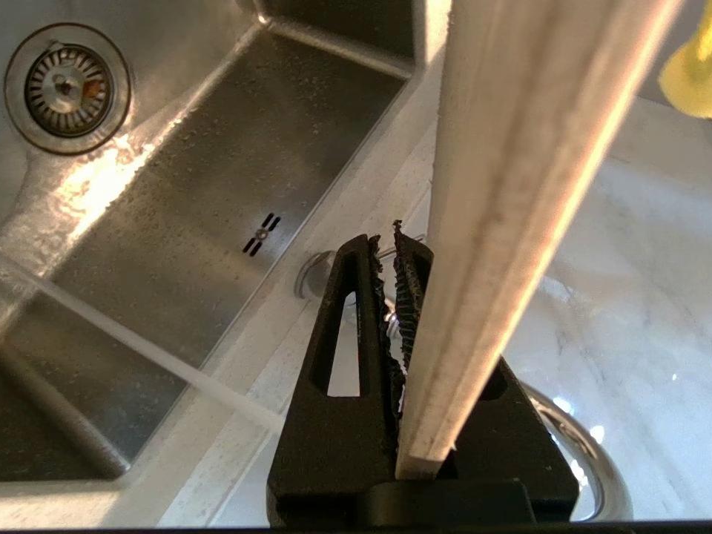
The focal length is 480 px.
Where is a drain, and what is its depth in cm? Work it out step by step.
Pixel: (68, 75)
Edge pixels: (4, 89), (129, 89)
Apparent span = 129 - 4 = 125 px
Real span: about 11.4 cm
Distance from the camera = focal length * real span / apparent span = 480 * 11.4 / 125 = 43.8 cm
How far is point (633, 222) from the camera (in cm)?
53.7
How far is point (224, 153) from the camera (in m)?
0.523
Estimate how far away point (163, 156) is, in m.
0.527
